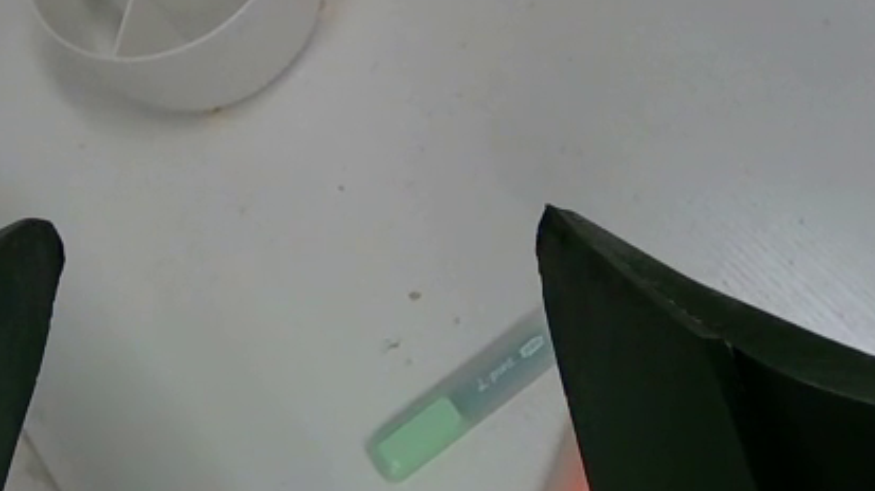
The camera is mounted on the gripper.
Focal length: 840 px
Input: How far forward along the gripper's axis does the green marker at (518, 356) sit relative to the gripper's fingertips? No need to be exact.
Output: Looks like 3 in.
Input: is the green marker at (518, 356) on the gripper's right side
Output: yep
